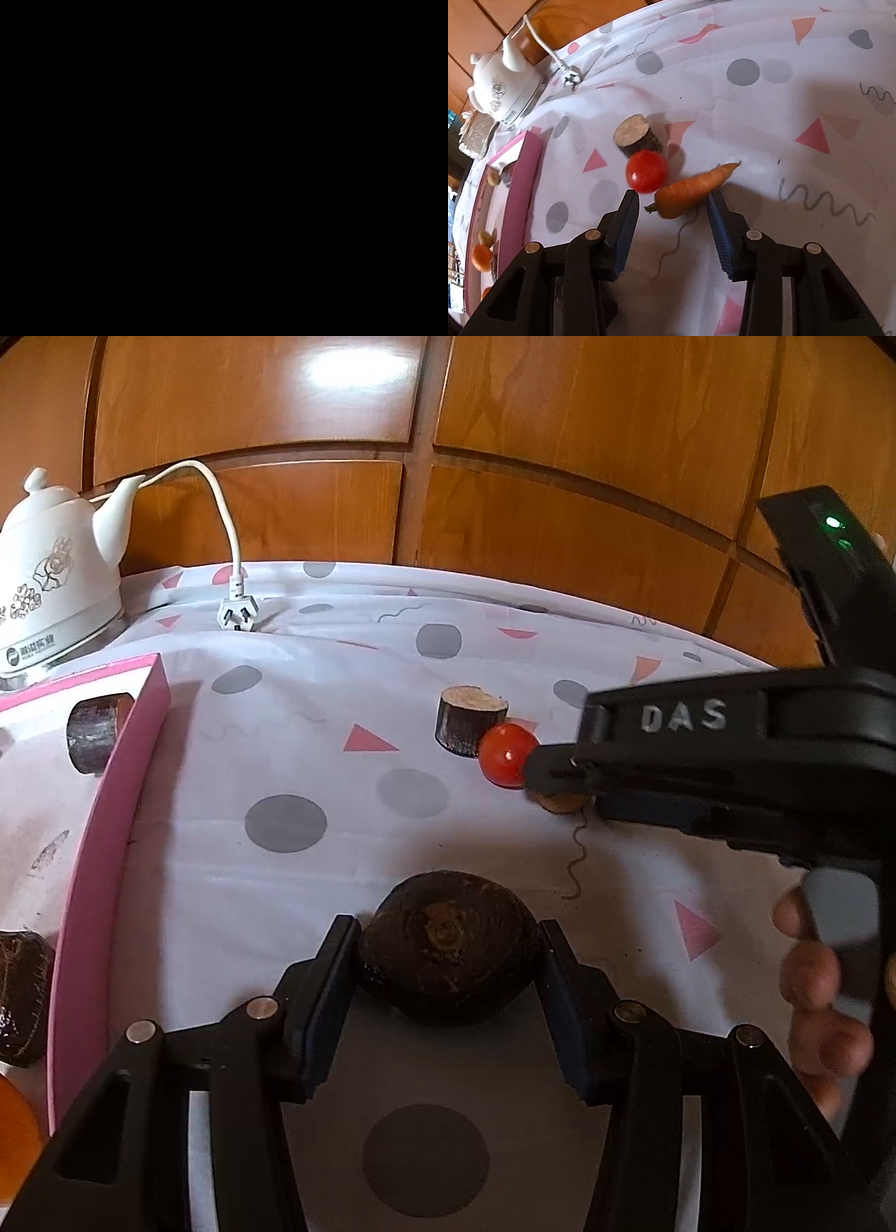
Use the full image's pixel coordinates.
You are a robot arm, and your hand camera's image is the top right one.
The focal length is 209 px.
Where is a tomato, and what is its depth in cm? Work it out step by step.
Location: (646, 171)
Edge pixels: (643, 193), (650, 150)
Size in the image = √((650 − 643)² + (193 − 150)²) = 44 px
Real size ≈ 2.9 cm
Distance from the camera = focal length × real size / size in the image = 209 × 2.9 / 44 = 13.8 cm
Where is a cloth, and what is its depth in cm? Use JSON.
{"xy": [796, 93], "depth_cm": 13.9}
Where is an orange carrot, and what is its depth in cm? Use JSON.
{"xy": [694, 189], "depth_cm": 12.1}
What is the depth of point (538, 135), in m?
0.26
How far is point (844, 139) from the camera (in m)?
0.10
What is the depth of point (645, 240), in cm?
12.5
